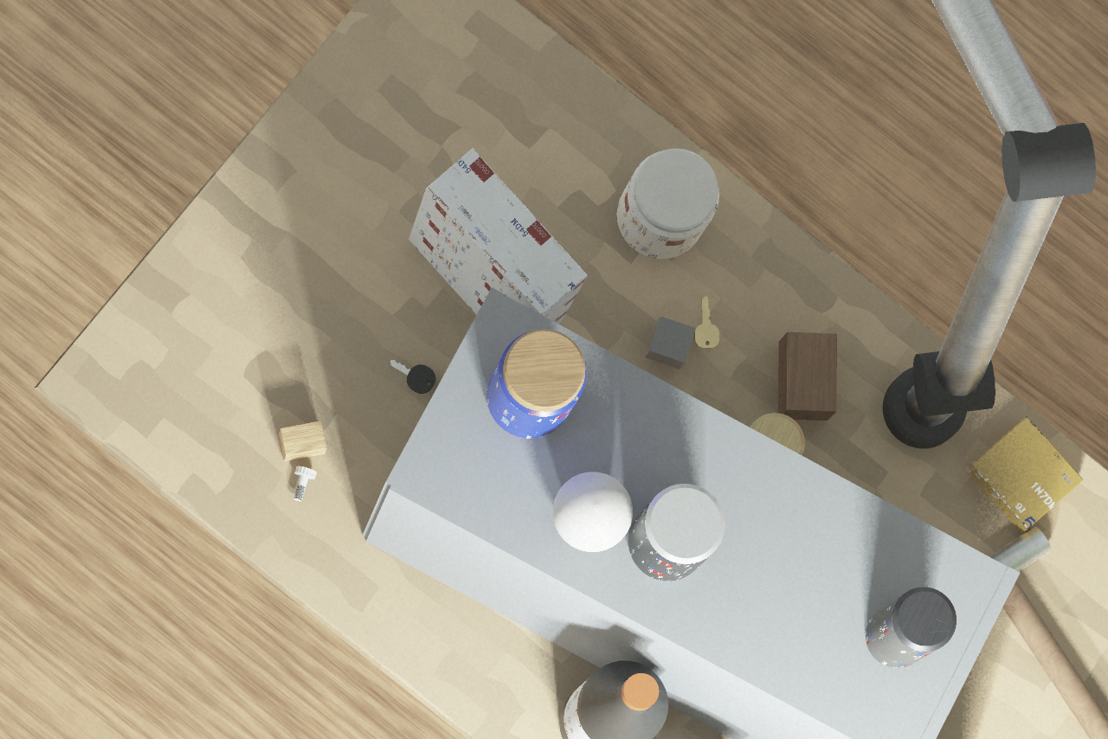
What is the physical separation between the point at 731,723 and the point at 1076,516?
0.402 meters

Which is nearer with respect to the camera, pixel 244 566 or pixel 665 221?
pixel 665 221

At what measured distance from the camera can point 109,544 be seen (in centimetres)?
448.7

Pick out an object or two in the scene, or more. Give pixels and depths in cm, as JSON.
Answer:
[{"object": "jar", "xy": [667, 203], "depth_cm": 386.1}, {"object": "block", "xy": [302, 440], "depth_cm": 387.9}]

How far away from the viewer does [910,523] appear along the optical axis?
3620mm

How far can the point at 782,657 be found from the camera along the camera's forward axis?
3589 mm

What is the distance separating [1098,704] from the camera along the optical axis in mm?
3927

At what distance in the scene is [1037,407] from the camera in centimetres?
461.6

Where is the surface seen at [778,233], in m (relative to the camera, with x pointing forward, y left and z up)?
(3.993, -0.210, 0.127)

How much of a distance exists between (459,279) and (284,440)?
0.711 feet

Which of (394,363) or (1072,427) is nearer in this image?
(394,363)

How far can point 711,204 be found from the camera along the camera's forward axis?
12.682 ft

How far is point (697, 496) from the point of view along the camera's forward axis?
348.1 cm

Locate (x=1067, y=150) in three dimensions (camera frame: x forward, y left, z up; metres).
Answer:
(3.363, -0.404, 0.173)

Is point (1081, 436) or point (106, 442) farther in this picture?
point (1081, 436)

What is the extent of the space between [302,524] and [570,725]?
1.033 feet

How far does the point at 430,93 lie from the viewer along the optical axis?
3982 millimetres

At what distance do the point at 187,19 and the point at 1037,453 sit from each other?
1.151 metres
